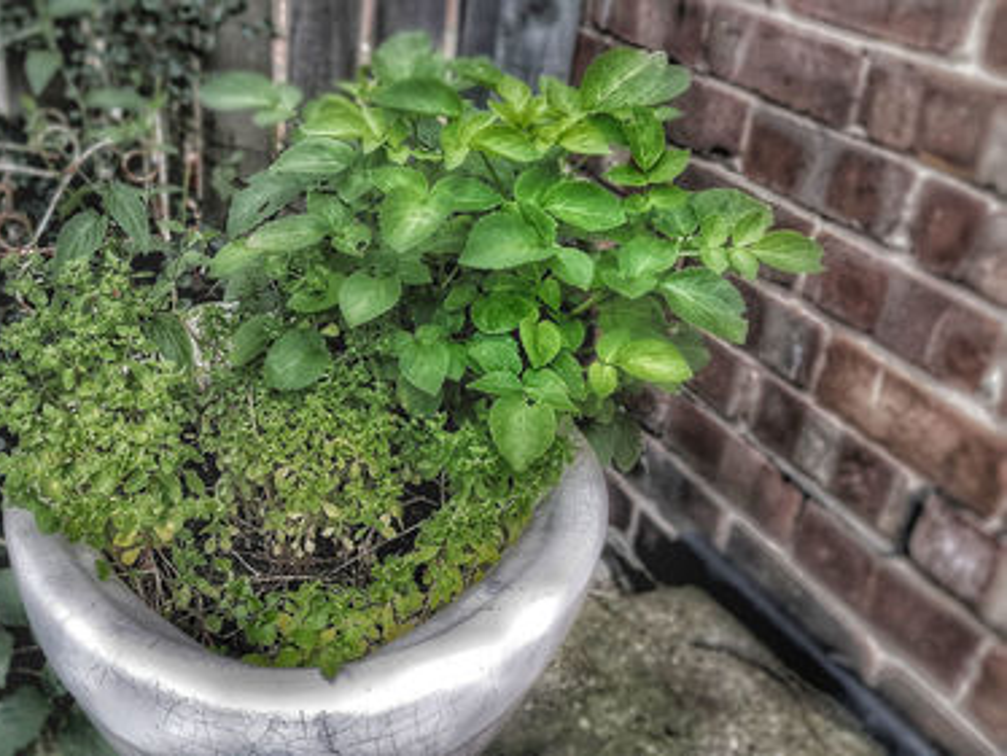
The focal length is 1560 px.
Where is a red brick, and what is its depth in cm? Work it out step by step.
Pixel: (801, 71)
Edge pixels: (747, 44), (857, 95)
Size in the image = sqrt((857 - 747)**2 + (95 - 44)**2) = 121 px
Actual size ~ 10.5 cm
Depth = focal length * actual size / size in the image = 1560 * 10.5 / 121 = 135.4 cm
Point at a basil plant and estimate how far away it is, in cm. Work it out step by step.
Pixel: (494, 243)
Edge pixels: (230, 211), (817, 270)
Size in the image = sqrt((817 - 230)**2 + (270 - 211)**2) = 590 px
Actual size ~ 44.2 cm
Depth = focal length * actual size / size in the image = 1560 * 44.2 / 590 = 116.9 cm
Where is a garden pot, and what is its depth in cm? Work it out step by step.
Pixel: (302, 703)
Edge pixels: (55, 671), (566, 628)
Size in the image = sqrt((566 - 55)**2 + (671 - 628)**2) = 513 px
Actual size ~ 36.0 cm
Depth = focal length * actual size / size in the image = 1560 * 36.0 / 513 = 109.5 cm
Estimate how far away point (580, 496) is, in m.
1.229
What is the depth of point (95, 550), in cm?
118.3
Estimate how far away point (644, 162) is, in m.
1.157
